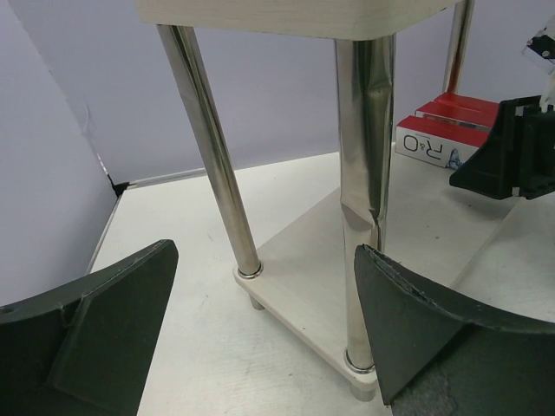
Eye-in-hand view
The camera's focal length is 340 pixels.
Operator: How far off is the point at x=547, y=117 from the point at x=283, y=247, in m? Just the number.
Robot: 0.295
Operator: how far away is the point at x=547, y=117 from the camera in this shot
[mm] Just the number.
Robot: 310
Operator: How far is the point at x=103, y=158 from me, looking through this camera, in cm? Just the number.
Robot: 71.5
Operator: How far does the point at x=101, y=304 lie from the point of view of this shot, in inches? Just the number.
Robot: 3.3
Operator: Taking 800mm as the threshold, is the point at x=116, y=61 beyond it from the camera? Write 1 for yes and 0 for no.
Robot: 0
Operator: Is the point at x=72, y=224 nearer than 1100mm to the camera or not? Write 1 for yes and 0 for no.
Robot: 1
